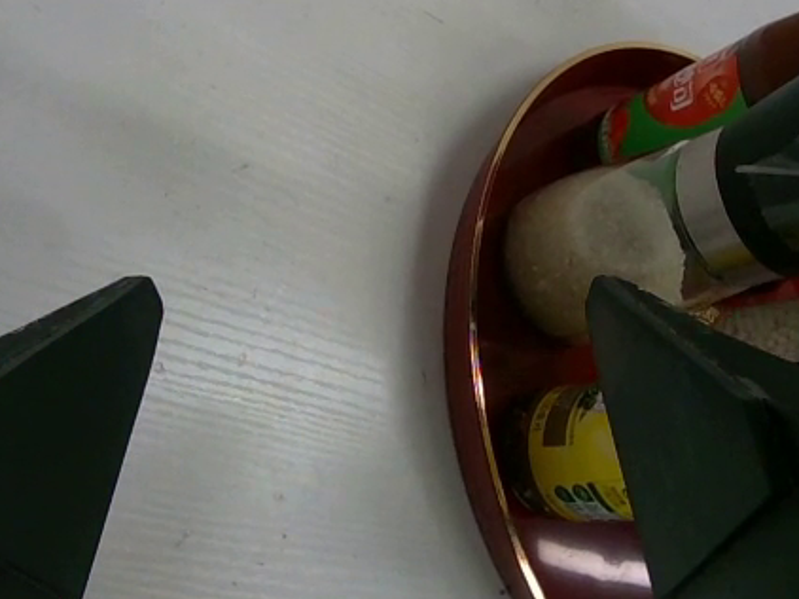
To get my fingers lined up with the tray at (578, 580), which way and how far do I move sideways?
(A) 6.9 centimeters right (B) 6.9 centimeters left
A

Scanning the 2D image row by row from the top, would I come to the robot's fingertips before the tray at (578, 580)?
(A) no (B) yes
B

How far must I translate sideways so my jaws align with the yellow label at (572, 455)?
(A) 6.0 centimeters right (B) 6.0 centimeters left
A

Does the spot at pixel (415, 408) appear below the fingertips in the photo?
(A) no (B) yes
B

